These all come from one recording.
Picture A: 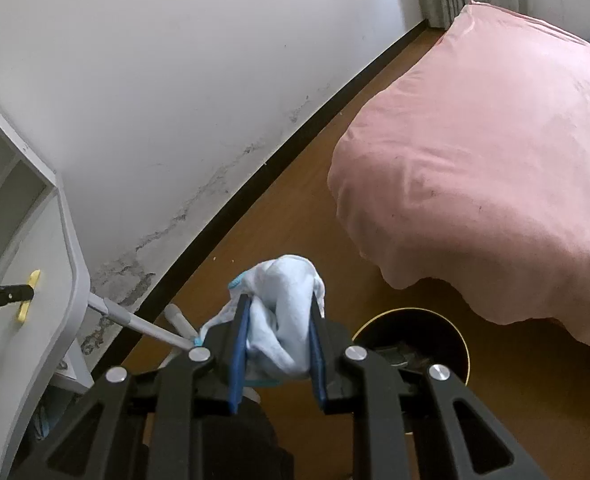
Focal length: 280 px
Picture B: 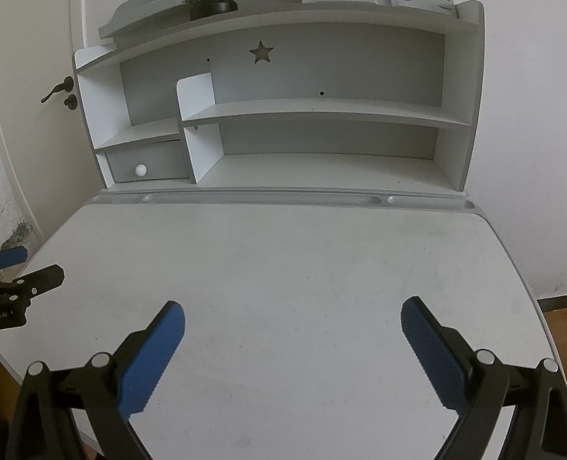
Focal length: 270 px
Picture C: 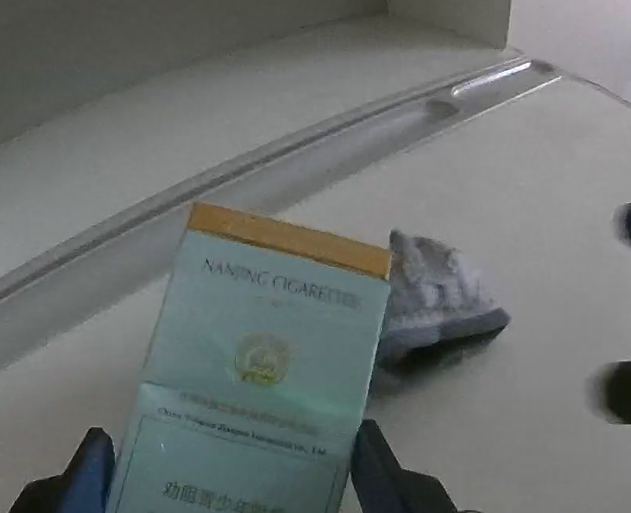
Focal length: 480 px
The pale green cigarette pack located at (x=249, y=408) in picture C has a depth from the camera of 110 mm.
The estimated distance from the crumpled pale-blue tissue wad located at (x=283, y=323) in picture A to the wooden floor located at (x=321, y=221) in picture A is 872 mm.
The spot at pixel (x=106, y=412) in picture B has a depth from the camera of 43 mm.
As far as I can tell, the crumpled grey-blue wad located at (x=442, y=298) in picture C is 157 mm from the camera.
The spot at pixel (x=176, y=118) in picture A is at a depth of 740 mm.
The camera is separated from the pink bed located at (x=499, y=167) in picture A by 376 mm.
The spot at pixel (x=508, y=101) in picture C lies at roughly 336 mm from the camera.
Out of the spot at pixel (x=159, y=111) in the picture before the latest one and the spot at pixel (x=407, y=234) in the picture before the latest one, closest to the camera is the spot at pixel (x=407, y=234) in the picture before the latest one.
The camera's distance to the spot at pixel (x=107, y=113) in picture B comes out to 487 mm.
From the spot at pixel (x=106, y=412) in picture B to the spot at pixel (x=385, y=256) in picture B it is 302 mm.
